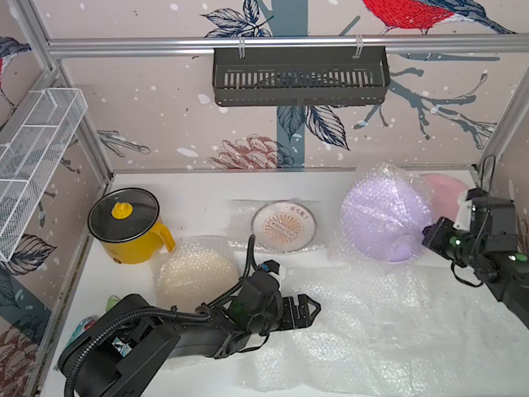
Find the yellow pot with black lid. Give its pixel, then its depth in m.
(124, 220), 0.953 m
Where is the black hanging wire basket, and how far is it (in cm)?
(255, 78), 108.2 cm
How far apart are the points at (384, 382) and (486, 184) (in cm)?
75.1
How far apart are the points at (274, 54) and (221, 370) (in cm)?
72.6
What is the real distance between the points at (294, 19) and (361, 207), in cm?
47.2
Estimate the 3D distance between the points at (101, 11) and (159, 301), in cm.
68.0
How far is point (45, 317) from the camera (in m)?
0.97
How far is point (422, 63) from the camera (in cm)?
101.8
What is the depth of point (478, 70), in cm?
102.7
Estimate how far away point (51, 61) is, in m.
0.96
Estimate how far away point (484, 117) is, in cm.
113.2
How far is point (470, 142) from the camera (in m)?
1.20
